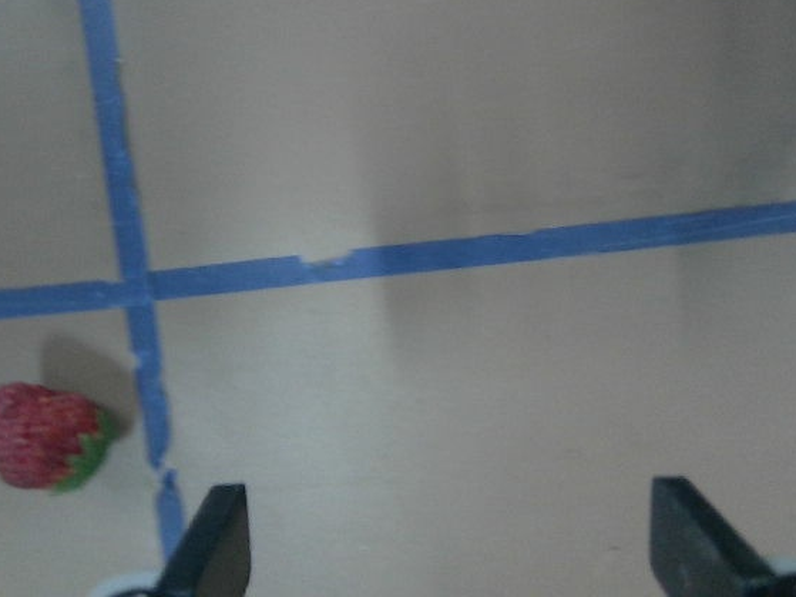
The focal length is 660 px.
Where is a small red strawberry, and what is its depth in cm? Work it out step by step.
Pixel: (53, 436)
Opposite edges: (44, 488), (53, 390)
Size in pixels = √((53 - 44)² + (488 - 390)²) = 98 px
Actual size ≈ 2.9 cm
Distance from the camera = focal length · actual size / size in pixels = 660 · 2.9 / 98 = 19.5 cm
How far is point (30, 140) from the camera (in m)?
0.208
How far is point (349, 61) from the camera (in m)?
0.202
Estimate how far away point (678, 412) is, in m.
0.218
